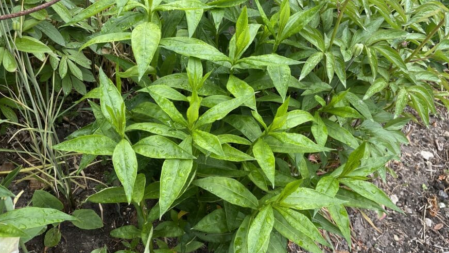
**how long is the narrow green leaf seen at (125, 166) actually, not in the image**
4 inches

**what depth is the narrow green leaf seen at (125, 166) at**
35 inches

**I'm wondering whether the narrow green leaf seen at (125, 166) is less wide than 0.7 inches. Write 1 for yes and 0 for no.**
0

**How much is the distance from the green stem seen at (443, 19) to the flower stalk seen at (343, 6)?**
9 inches

